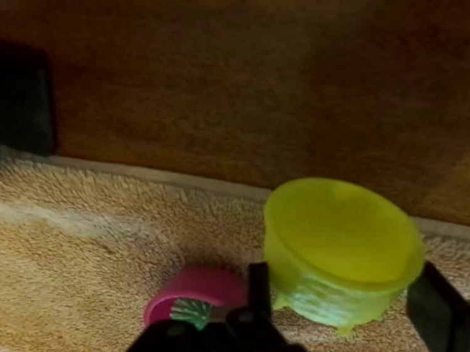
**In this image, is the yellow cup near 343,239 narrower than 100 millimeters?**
yes

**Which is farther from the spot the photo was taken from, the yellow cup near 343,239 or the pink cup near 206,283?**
the pink cup

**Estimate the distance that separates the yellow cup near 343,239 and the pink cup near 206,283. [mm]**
about 105 millimeters

